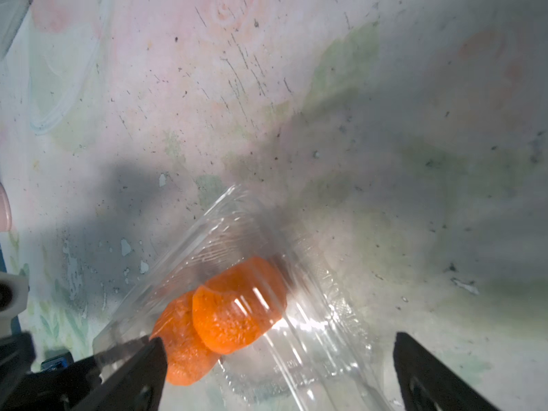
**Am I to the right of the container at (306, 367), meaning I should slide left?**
no

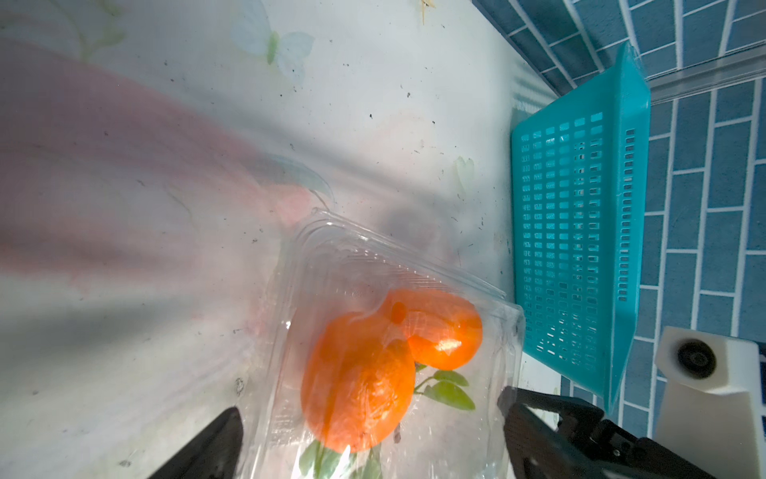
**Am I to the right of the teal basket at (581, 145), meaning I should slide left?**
no

